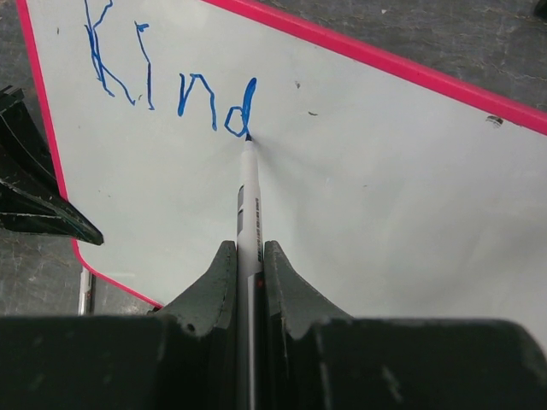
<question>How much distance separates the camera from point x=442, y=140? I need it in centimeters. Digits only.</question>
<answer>15.2</answer>
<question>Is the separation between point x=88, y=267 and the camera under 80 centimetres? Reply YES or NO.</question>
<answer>YES.</answer>
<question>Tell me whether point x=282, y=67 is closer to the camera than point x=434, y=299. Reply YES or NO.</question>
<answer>YES.</answer>
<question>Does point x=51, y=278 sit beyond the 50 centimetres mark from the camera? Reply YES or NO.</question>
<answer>NO.</answer>
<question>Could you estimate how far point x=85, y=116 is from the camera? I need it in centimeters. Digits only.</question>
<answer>21.6</answer>
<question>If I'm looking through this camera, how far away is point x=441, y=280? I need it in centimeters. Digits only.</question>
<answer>20.0</answer>
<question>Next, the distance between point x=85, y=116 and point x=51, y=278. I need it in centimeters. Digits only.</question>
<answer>22.7</answer>
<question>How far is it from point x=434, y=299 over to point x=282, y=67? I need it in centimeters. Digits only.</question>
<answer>15.2</answer>
